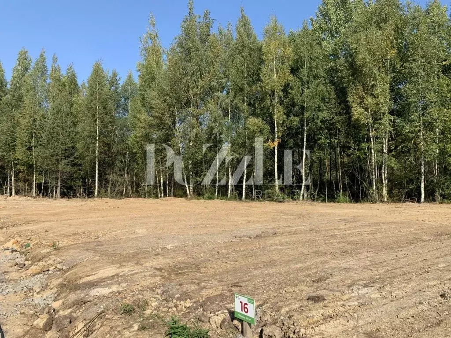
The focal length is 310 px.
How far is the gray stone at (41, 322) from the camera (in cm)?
426.6
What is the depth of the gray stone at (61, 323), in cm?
410.9
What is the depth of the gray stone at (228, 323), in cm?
364.1
